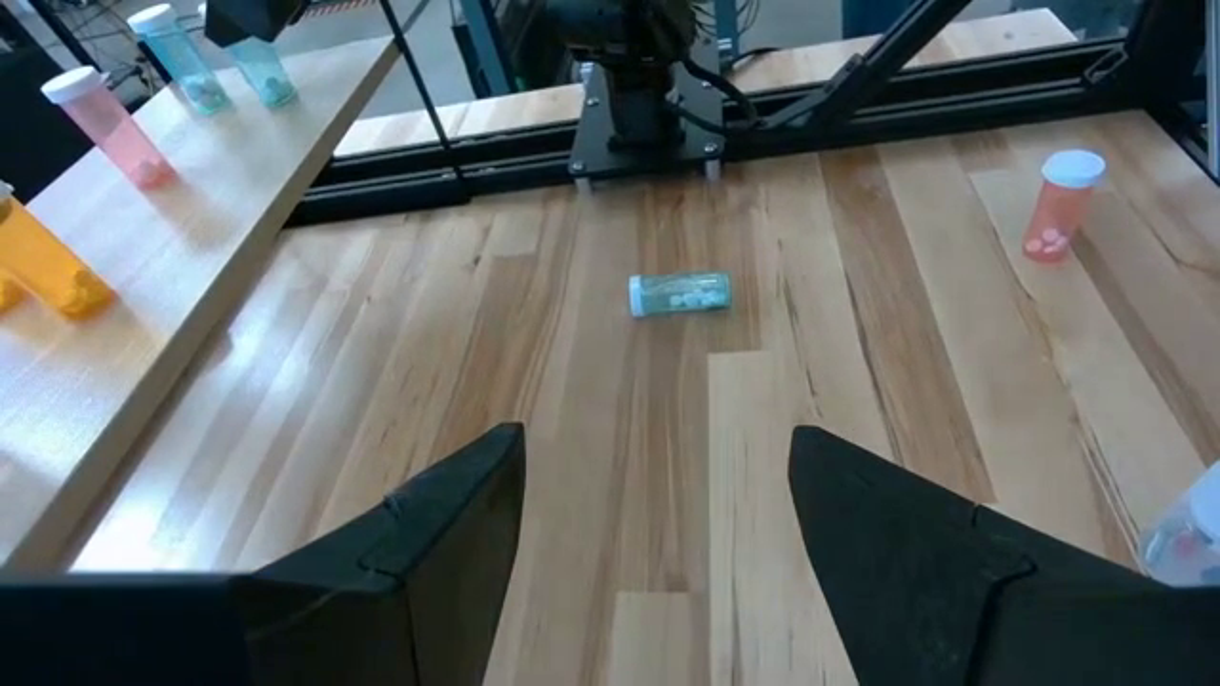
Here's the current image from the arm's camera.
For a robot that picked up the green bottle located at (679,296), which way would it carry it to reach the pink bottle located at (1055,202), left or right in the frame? right
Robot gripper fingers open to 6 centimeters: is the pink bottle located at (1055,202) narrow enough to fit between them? yes
